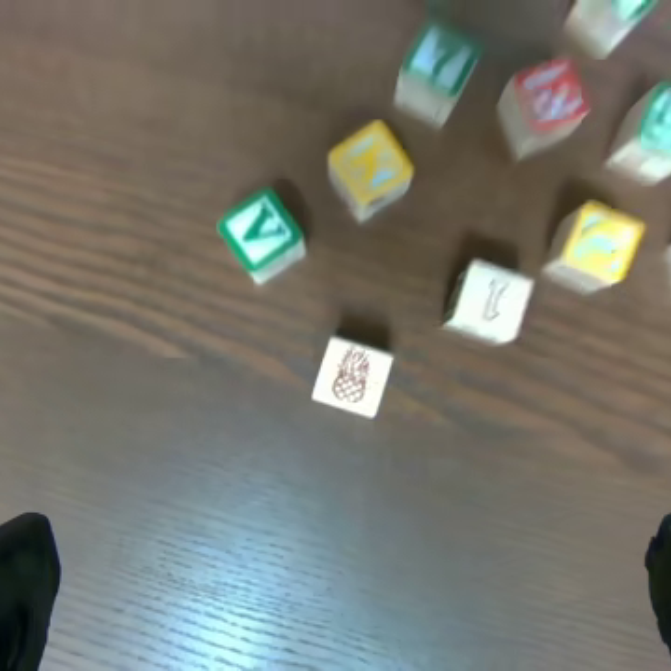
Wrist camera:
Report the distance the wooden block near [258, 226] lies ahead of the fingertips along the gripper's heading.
About 20.4 cm along the axis.
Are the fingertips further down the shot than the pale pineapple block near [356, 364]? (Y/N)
Y.
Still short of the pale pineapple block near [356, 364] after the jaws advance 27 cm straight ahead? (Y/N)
N
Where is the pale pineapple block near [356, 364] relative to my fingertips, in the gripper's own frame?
Shift 0.5 cm right, 6.1 cm down and 17.2 cm forward.
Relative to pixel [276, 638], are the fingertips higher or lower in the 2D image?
The fingertips are higher in the 2D image.
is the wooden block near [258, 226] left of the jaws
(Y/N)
Y
